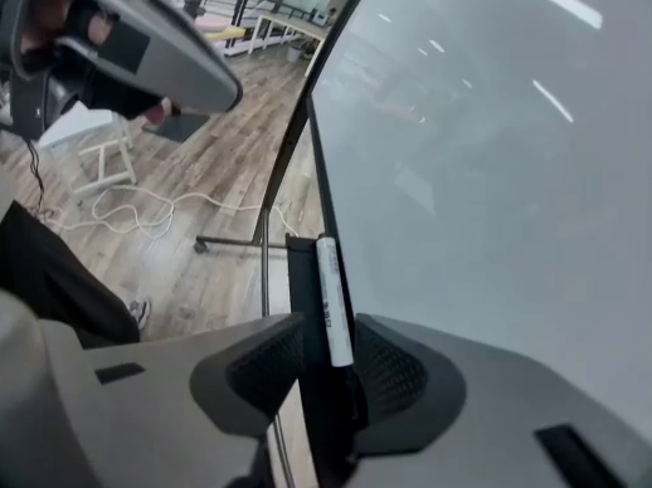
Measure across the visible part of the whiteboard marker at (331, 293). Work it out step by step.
Real size ≈ 10.9 cm
Opposite edges: (323, 236), (343, 366)
Apparent size = sqrt((343 - 323)^2 + (366 - 236)^2) = 132 px
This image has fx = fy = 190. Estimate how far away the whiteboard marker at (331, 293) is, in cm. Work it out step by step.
Depth = focal length * real size / apparent size = 190 * 10.9 / 132 = 15.7 cm
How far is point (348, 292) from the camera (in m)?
0.151
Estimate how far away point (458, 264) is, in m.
0.076
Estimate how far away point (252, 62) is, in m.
2.313
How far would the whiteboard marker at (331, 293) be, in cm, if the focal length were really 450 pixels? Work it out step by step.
Depth = focal length * real size / apparent size = 450 * 10.9 / 132 = 37.2 cm
